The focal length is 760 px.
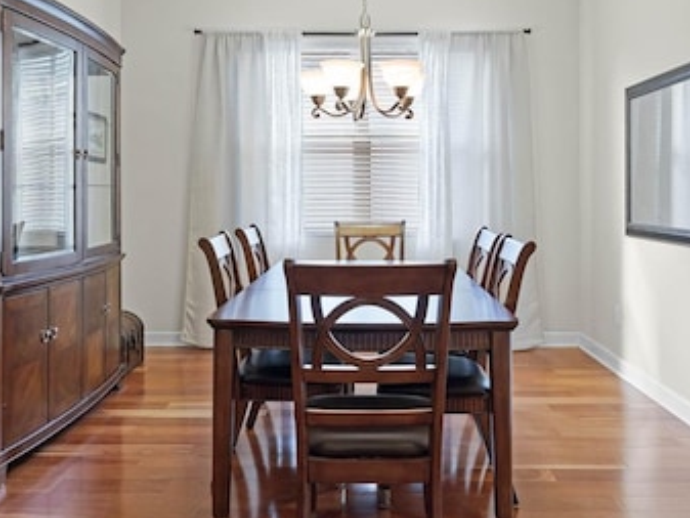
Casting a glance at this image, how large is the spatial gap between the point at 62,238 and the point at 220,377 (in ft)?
5.05

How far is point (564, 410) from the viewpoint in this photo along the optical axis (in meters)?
3.96

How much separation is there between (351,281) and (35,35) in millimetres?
2091

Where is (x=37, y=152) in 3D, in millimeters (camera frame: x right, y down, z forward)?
(-1350, -473, 3370)

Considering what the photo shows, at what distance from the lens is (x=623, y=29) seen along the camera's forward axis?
447 cm

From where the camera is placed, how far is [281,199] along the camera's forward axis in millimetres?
5354

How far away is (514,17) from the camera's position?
17.3 feet

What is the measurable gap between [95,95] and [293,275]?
244 cm

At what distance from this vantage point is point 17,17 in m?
3.07

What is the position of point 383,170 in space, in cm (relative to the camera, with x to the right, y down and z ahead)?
(28, -63, 541)

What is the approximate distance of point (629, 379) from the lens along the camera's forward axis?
14.8ft

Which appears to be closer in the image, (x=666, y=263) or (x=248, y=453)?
(x=248, y=453)

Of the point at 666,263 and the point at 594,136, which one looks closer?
the point at 666,263

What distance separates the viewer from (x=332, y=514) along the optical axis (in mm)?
2741

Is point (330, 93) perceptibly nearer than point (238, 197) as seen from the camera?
Yes

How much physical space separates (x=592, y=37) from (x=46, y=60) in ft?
11.5

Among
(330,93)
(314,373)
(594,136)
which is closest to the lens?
(314,373)

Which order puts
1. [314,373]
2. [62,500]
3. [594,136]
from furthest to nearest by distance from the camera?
1. [594,136]
2. [62,500]
3. [314,373]

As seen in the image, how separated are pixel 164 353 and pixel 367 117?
215cm

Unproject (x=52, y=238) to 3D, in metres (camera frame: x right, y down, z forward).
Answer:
(-1.33, -0.10, 3.51)

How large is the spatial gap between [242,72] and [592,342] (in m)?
3.06

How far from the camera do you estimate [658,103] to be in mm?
3992

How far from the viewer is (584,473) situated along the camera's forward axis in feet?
10.2
